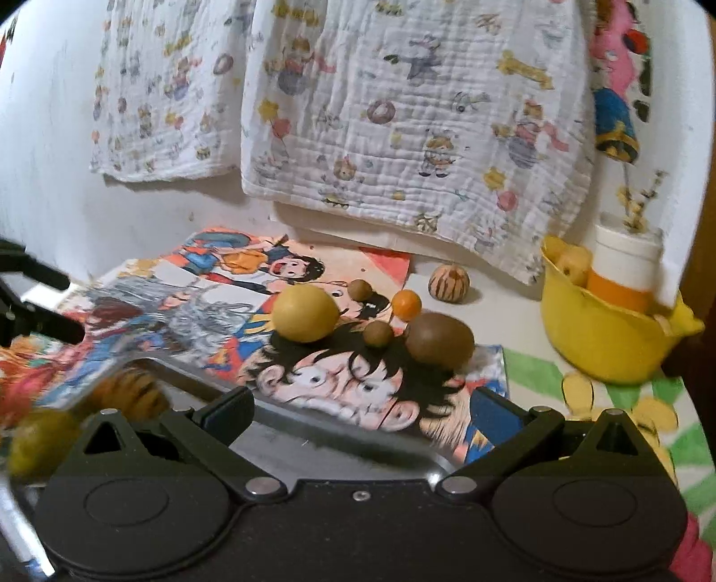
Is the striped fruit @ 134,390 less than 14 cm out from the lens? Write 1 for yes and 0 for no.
0

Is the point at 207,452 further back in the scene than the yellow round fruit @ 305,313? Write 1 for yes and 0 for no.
0

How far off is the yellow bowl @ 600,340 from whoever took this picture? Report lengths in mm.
259 mm

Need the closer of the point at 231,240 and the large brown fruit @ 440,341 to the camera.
the large brown fruit @ 440,341

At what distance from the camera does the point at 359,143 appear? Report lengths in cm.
39.4 cm

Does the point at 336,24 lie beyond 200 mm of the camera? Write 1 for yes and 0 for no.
1

